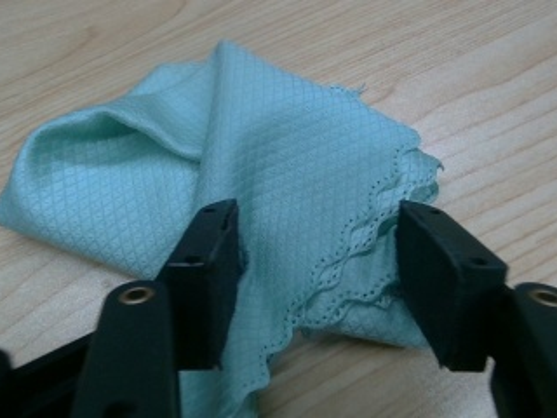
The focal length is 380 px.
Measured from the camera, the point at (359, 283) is 3.5 inches away.
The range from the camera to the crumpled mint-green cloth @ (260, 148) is 4.0 inches.
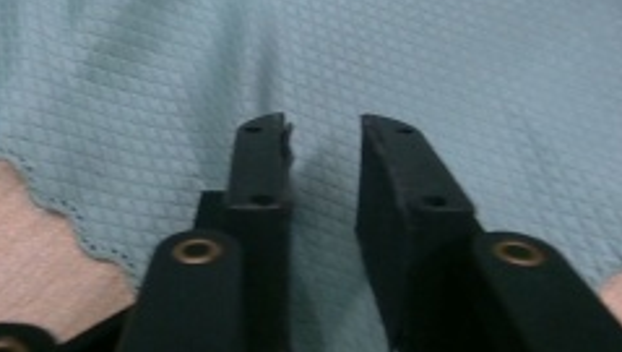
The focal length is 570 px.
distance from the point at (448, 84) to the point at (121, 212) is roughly 2.7 inches
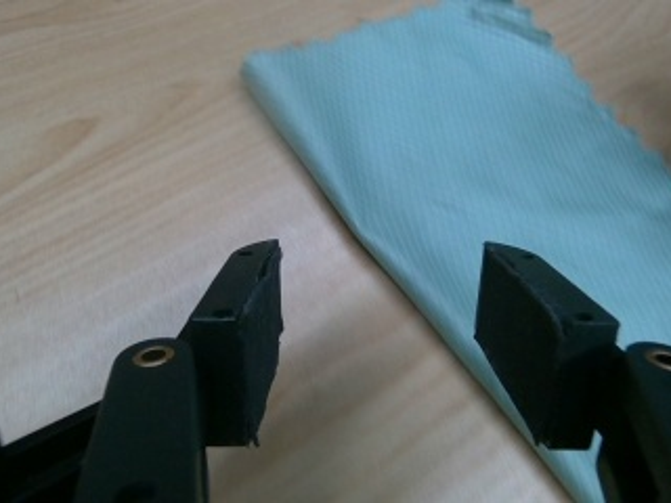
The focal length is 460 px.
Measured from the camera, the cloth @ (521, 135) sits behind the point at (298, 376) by 2.1 inches.
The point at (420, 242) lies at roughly 5.9 inches from the camera.
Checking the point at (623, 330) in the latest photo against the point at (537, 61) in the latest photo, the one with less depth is the point at (623, 330) in the latest photo.
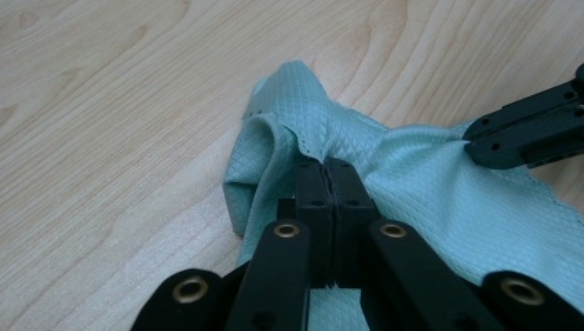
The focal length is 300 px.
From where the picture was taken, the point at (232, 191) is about 4.3 inches away.
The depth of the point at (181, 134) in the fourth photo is 6.0 inches.
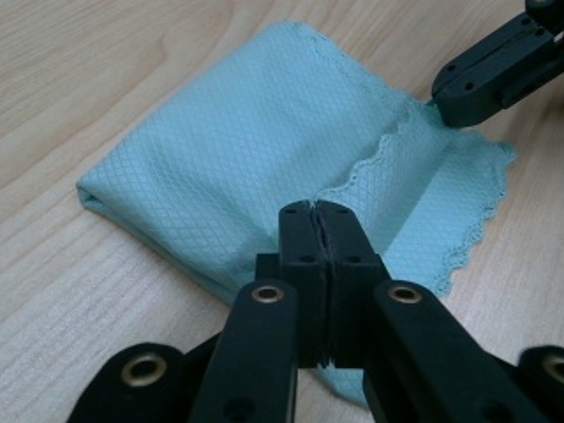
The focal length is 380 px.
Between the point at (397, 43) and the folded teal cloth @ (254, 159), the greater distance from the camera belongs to the point at (397, 43).
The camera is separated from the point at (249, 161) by 5.3 inches.
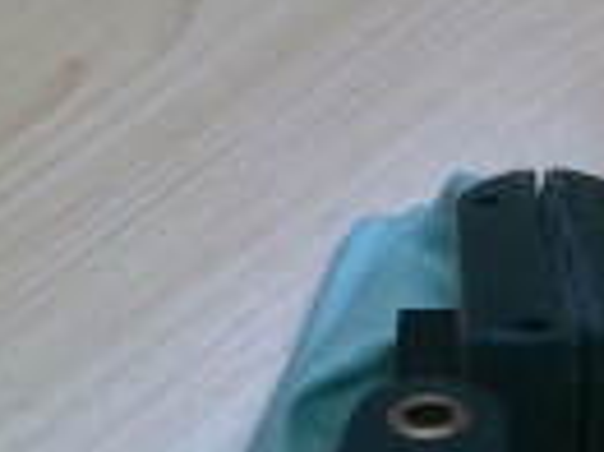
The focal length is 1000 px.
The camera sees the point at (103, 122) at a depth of 9.4 inches.
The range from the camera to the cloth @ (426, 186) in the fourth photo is 3.8 inches.
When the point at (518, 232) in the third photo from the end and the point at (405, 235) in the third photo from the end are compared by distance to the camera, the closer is the point at (405, 235) in the third photo from the end.
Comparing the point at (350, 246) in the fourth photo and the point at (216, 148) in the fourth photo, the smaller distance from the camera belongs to the point at (350, 246) in the fourth photo.
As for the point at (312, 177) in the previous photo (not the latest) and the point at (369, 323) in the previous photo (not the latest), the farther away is the point at (312, 177) in the previous photo (not the latest).
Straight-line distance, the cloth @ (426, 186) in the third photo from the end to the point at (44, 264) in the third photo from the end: 6.1 inches.
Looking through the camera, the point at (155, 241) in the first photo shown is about 3.8 inches away.
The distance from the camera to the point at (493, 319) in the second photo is 2.5 inches.
